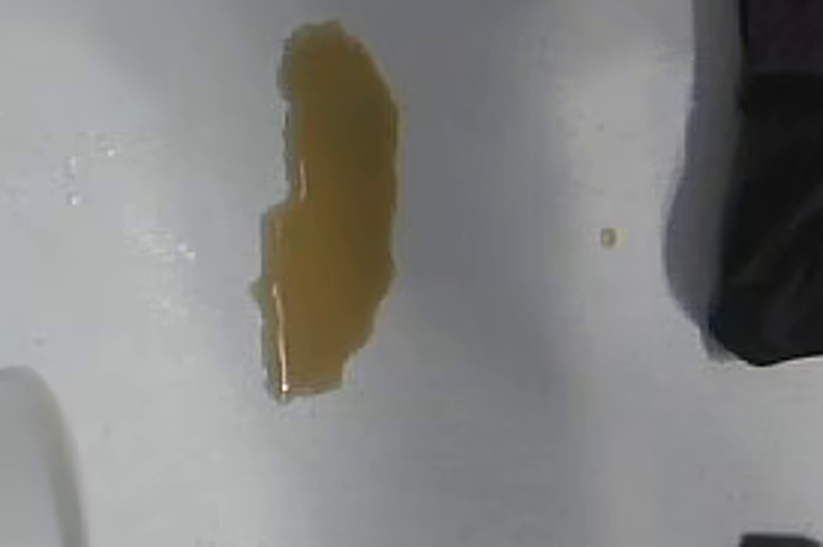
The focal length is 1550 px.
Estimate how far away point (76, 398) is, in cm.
28.7
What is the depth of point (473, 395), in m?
0.338
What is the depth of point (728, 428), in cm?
38.2
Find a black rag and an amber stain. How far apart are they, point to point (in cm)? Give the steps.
Black rag: pixel (815, 82), depth ≈ 33.6 cm
Amber stain: pixel (334, 202), depth ≈ 31.4 cm
Offset across the image ≈ 10.9 cm
Depth offset = 33.6 - 31.4 = 2.2 cm
Straight-line distance = √(offset across the image² + depth offset²) = √(10.9² + 2.2²) = 11.1 cm
